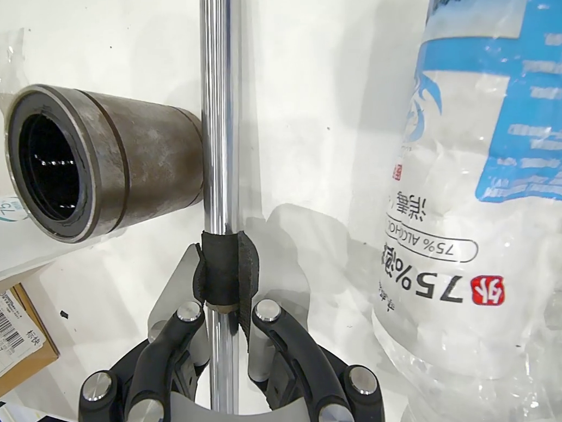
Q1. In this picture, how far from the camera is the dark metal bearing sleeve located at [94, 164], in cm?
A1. Roughly 8.0 cm.

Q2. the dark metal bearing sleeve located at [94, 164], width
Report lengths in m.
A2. Somewhere near 0.049 m.

